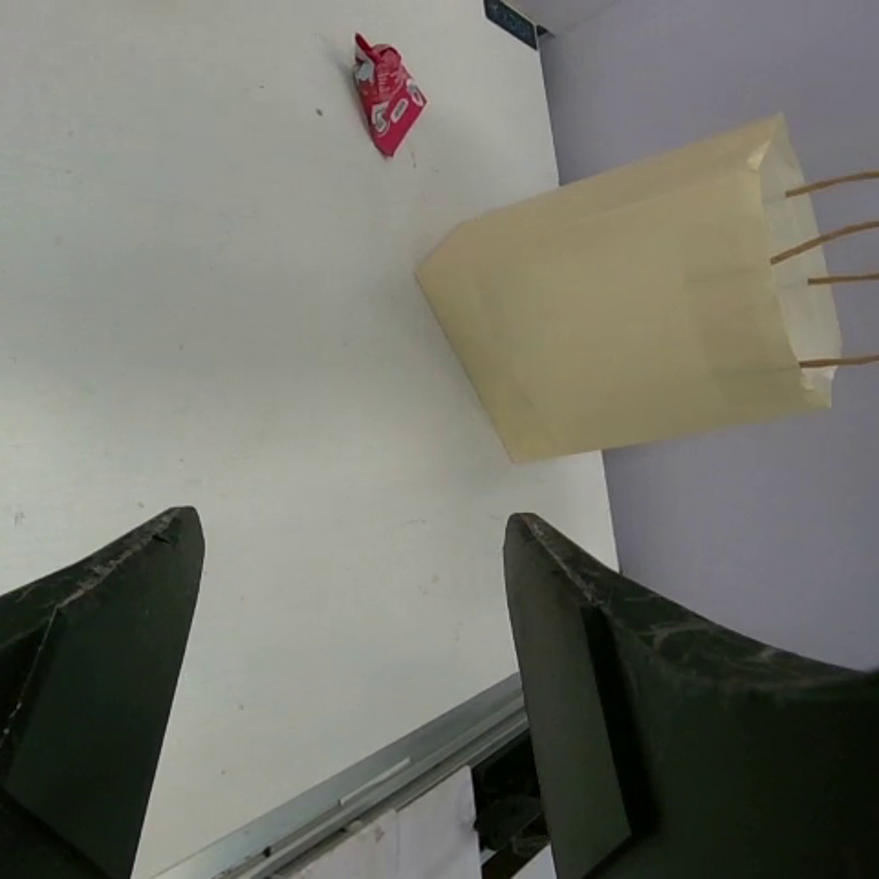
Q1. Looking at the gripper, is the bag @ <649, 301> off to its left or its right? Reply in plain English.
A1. Right, as far as I can tell.

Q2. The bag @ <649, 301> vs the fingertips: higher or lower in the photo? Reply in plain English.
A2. The bag @ <649, 301> is higher in the photo.

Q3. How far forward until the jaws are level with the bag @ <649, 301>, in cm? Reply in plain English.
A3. Estimated 31.2 centimeters.

